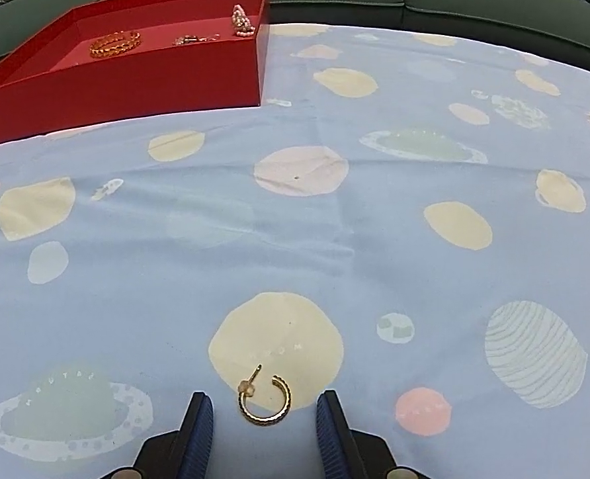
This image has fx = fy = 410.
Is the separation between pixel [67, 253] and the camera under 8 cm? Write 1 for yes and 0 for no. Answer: 0
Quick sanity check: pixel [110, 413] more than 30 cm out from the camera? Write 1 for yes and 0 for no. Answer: 0
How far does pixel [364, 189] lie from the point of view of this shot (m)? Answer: 0.196 m
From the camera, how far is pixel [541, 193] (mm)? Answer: 199 mm
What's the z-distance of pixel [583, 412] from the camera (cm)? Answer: 11.5 cm
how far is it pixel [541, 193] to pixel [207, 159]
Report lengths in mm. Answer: 186 mm
